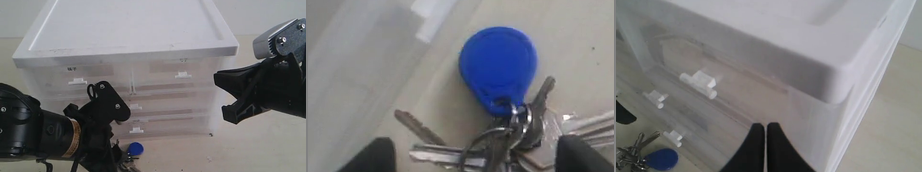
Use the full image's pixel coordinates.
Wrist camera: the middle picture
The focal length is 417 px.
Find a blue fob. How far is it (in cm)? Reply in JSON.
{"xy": [498, 68], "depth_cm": 15.7}
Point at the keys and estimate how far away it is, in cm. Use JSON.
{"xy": [523, 145], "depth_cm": 15.9}
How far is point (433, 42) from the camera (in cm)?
17.9
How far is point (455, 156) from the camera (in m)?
0.166
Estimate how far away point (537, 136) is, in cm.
16.0
